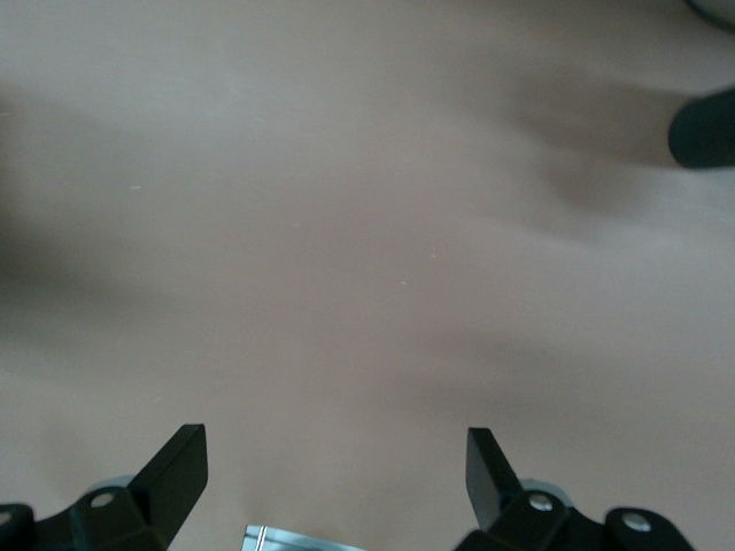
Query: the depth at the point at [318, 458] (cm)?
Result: 67.3 centimeters
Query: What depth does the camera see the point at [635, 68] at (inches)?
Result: 22.3 inches
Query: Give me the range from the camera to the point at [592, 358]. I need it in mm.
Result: 641 millimeters
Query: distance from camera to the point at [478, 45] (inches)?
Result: 22.1 inches
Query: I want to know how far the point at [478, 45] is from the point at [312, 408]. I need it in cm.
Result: 54.5 centimeters
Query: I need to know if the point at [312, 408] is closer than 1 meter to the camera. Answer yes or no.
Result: yes
